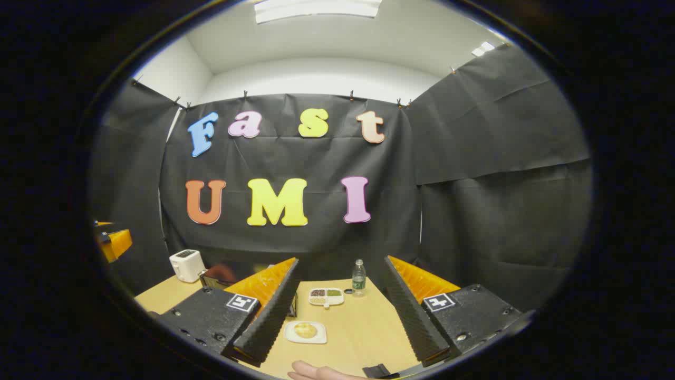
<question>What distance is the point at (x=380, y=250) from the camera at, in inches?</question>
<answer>Approximately 38.8 inches.</answer>
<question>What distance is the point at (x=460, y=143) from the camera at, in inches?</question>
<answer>Approximately 26.8 inches.</answer>
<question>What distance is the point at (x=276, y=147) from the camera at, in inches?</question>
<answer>Approximately 38.8 inches.</answer>
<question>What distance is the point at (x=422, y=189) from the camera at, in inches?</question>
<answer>Approximately 40.2 inches.</answer>
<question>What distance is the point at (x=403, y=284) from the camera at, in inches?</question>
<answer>Approximately 3.7 inches.</answer>
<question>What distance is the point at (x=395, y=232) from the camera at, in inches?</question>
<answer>Approximately 39.8 inches.</answer>
